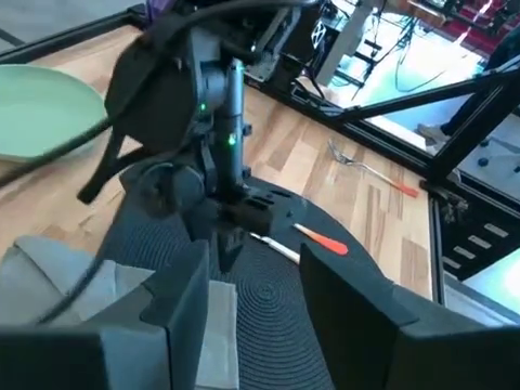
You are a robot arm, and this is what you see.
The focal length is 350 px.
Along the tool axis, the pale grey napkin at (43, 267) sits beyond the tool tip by 21.2cm.
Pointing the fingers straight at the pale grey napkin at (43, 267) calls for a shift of 19.9cm left and 13.2cm down.
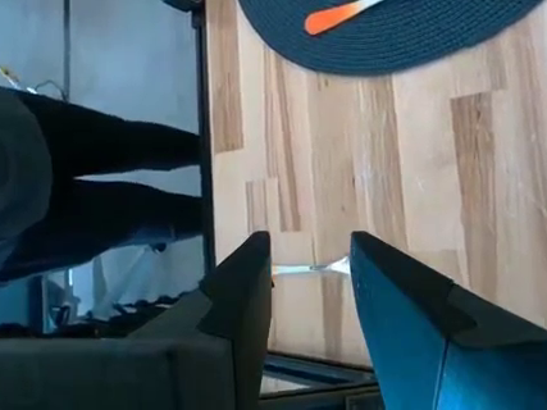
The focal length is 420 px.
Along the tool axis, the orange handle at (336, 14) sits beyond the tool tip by 33.0cm.
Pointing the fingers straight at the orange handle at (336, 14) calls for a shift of 4.7cm right and 6.4cm up.
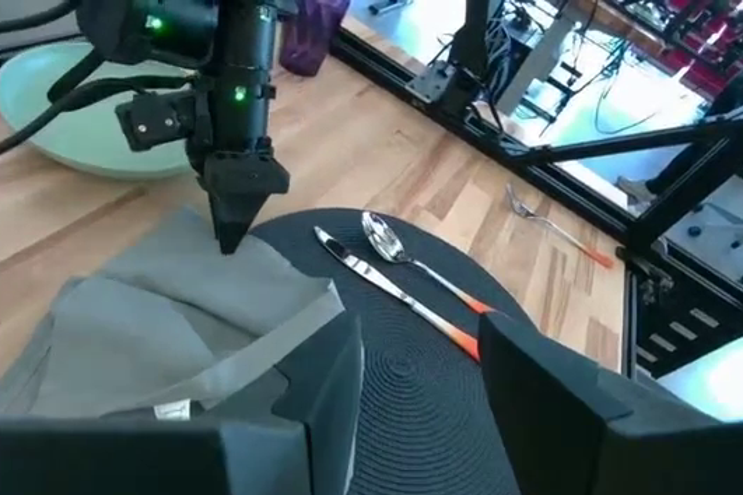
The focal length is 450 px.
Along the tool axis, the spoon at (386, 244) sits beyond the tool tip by 38.8cm.
